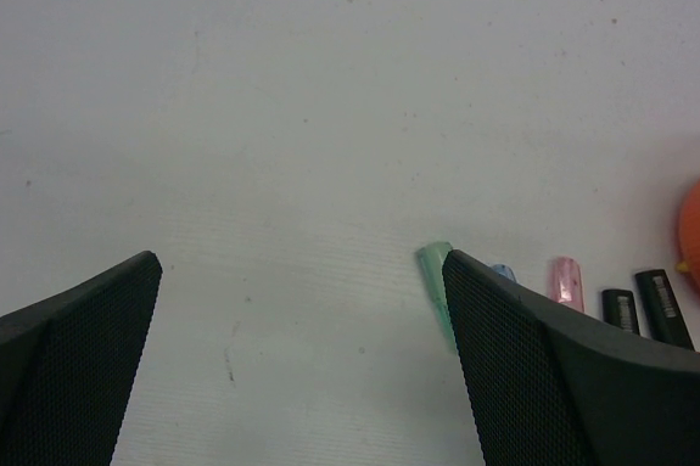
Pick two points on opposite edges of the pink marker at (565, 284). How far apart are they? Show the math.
True span ≈ 2.4 cm
Endpoints: (550, 284), (581, 284)
Span in pixels = 581 - 550 = 31 px
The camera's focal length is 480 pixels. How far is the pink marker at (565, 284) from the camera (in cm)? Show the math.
Distance = focal length * true span / span in pixels = 480 * 2.4 / 31 = 37.2 cm
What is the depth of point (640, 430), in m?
0.061
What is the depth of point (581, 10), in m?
0.460
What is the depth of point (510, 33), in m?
0.444
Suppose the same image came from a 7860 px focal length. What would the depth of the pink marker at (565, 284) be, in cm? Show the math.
Distance = focal length * true span / span in pixels = 7860 * 2.4 / 31 = 608.5 cm
